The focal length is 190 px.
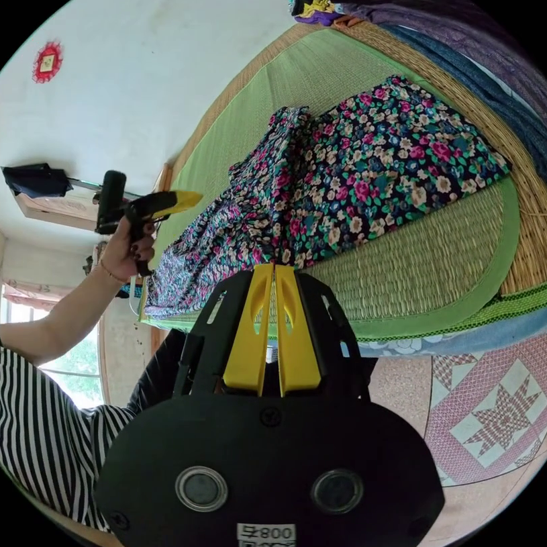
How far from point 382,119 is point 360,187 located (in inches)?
4.47

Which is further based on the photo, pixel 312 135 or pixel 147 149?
pixel 147 149

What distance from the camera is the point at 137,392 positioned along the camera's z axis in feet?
1.87

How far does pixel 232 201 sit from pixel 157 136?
4.751 ft

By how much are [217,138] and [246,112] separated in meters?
0.23

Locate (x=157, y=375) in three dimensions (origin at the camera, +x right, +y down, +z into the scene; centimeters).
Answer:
(-50.0, 43.9, 65.7)

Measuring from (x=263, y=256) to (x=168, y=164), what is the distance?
5.978 feet

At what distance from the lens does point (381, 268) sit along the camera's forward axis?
17.9cm

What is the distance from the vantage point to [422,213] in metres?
0.15

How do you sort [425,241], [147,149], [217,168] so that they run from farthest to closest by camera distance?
[147,149] → [217,168] → [425,241]

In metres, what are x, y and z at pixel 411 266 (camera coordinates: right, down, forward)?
(0.135, -0.006, 0.156)

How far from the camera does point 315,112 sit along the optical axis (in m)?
0.28

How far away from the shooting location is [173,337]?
77.8 centimetres

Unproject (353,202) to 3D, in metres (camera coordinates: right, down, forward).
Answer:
(0.098, -0.087, 0.210)

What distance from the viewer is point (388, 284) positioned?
17.2 cm

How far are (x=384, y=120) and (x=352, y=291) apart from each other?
0.770ft

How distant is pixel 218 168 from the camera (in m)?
0.59

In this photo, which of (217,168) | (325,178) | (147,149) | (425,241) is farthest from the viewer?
(147,149)

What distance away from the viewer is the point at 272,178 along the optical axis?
0.29m

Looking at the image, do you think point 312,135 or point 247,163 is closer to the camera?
point 312,135

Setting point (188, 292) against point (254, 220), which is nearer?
point (254, 220)

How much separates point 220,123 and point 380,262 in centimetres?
93.6

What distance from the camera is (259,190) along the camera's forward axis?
33.2cm
